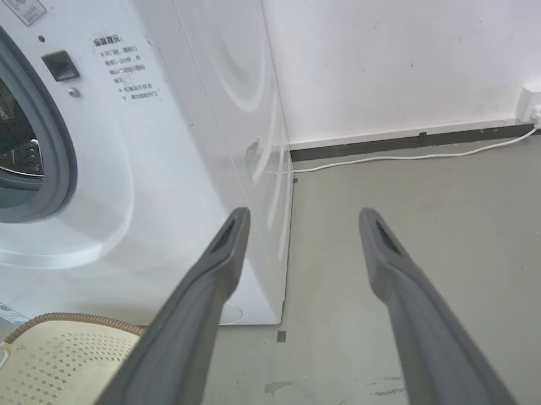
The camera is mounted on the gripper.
> Depth-wise, how much farther is the surface at (524, 160) than the surface at (238, 379)?
18.4 centimeters.
> Depth-wise, how much farther is the surface at (137, 320) than the surface at (171, 282)?
11.7 centimeters.
> Depth-wise, how much farther is the surface at (351, 180) than the surface at (44, 285)?
29.3 centimeters.
> For this image, determine the depth of the surface at (474, 118).
70.9 centimeters.
> What's the spatial distance between the surface at (171, 282) and the surface at (351, 180)?
54.0 centimeters.
